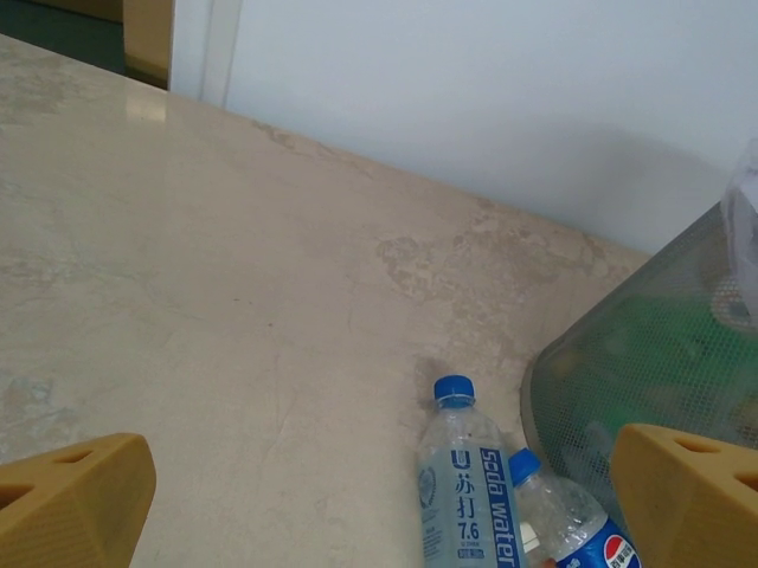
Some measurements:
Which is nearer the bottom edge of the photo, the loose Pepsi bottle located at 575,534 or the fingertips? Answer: The loose Pepsi bottle located at 575,534.
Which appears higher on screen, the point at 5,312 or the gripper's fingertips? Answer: The point at 5,312.
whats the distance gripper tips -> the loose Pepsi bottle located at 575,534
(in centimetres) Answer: ~31.2 cm.
